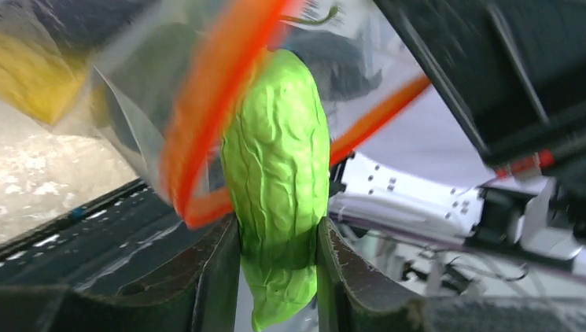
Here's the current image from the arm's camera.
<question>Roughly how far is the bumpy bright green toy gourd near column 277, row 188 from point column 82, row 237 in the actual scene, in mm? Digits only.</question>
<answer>288</answer>
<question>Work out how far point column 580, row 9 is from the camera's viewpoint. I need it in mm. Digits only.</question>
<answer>99</answer>
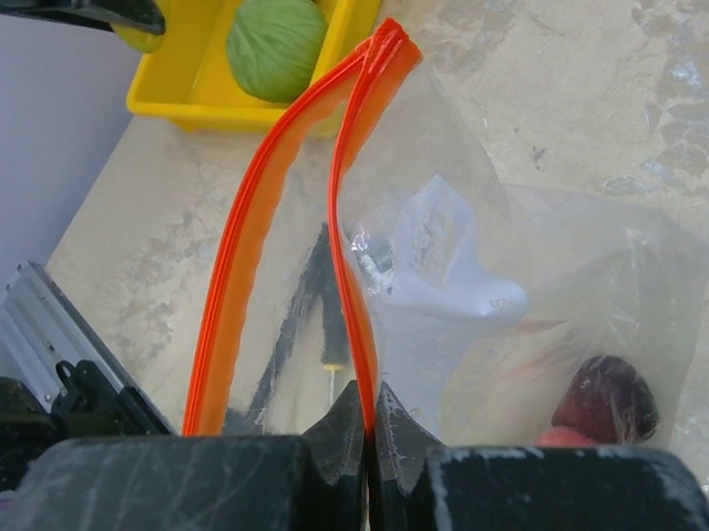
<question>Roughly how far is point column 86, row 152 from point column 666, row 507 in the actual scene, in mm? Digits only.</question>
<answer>709</answer>
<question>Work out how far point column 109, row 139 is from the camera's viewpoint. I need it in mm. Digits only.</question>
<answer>632</answer>
